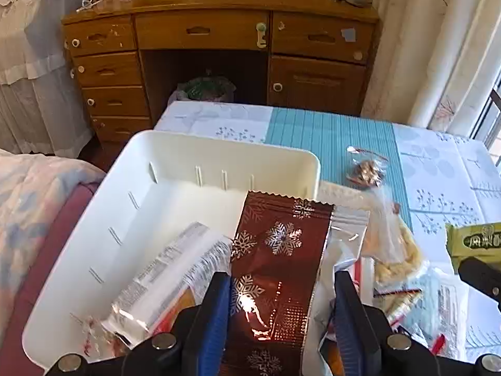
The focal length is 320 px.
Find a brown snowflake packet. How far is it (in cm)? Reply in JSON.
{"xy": [273, 291], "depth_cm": 10.8}
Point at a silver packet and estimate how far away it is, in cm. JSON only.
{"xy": [169, 280], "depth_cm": 29.6}
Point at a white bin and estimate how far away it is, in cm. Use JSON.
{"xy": [195, 166], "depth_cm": 42.9}
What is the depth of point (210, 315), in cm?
8.7
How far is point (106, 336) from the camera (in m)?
0.27
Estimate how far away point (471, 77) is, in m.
0.46
